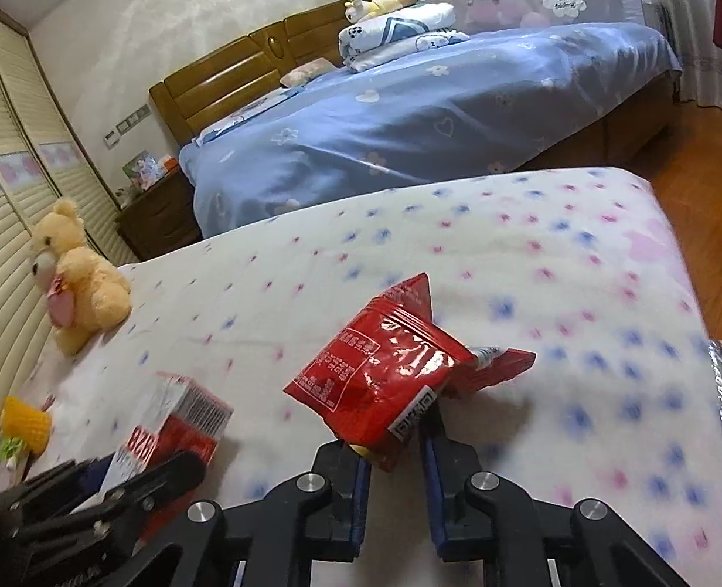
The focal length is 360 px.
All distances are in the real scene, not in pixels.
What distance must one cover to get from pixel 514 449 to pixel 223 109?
2.439 meters

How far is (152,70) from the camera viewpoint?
169.0cm

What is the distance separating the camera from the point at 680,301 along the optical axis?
125 millimetres

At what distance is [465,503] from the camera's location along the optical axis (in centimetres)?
6.9

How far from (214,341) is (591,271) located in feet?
0.867

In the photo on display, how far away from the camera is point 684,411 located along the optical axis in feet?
0.306

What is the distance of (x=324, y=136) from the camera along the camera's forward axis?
0.511 metres

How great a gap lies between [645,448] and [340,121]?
56.3cm

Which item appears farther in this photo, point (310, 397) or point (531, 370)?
point (531, 370)

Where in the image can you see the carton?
(173,434)

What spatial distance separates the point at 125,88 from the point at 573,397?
2.590 metres

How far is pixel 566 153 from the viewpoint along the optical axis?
0.747 metres

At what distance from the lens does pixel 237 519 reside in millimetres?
67

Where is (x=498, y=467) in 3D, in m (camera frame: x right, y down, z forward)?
(0.051, 0.065, 0.118)

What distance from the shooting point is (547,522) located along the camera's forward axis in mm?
60

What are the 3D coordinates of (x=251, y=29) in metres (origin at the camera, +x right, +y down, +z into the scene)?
(-0.769, -1.780, 1.873)

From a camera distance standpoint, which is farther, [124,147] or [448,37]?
[124,147]

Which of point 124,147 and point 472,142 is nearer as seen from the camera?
point 472,142

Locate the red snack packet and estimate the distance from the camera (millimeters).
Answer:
(378,380), 99 millimeters
